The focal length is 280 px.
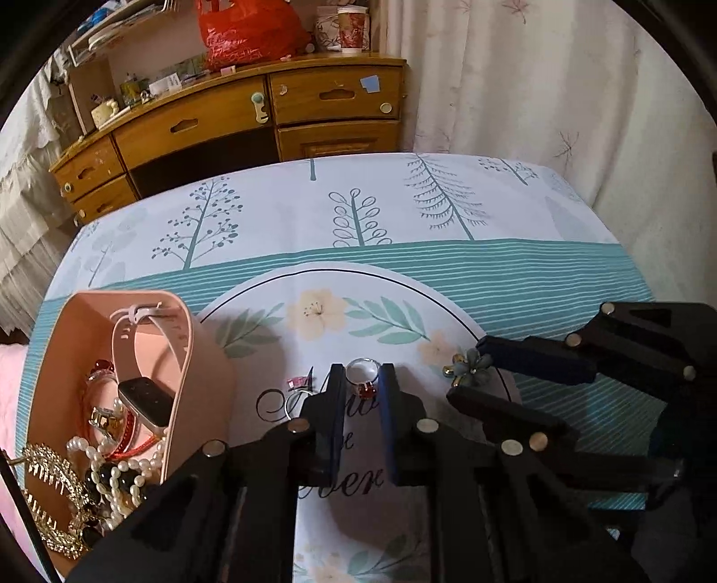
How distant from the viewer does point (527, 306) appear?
153 mm

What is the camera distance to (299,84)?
50.9 cm

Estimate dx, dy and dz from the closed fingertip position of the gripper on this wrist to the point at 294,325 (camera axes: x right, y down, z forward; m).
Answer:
(-0.034, -0.023, 0.016)

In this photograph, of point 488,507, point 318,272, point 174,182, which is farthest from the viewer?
point 174,182

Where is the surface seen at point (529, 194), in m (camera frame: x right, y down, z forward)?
(0.178, -0.113, 0.228)

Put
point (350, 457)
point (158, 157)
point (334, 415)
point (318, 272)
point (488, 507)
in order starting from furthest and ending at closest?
point (158, 157) → point (318, 272) → point (350, 457) → point (334, 415) → point (488, 507)

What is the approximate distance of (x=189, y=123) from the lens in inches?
20.23

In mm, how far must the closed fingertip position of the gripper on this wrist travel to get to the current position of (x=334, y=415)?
44

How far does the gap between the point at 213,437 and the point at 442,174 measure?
0.894ft

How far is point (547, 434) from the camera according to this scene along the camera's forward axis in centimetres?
7.2

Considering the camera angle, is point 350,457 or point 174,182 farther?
point 174,182

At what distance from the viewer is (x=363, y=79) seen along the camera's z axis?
518mm

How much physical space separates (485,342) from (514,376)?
0.034 metres

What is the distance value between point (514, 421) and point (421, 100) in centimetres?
65.4

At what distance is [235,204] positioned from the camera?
0.213m

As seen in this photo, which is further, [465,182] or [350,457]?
[465,182]

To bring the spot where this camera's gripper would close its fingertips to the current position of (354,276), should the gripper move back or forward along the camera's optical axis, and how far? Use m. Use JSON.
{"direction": "forward", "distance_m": 0.035}

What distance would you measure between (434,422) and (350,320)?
0.260 ft

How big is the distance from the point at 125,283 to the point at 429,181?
28.1 cm

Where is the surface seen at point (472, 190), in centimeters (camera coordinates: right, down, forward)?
(10.7, -10.5, 22.3)

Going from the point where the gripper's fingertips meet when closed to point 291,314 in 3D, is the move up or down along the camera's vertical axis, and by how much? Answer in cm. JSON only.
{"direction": "up", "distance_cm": 2.9}

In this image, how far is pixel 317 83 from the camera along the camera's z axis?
51.3cm

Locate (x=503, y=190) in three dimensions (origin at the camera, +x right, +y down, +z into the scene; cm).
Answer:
(14.4, -11.2, 22.7)

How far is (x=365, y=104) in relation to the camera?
58.1 cm

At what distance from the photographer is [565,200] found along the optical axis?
0.231 m

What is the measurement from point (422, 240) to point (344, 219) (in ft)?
0.191

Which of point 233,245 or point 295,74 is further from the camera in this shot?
point 295,74
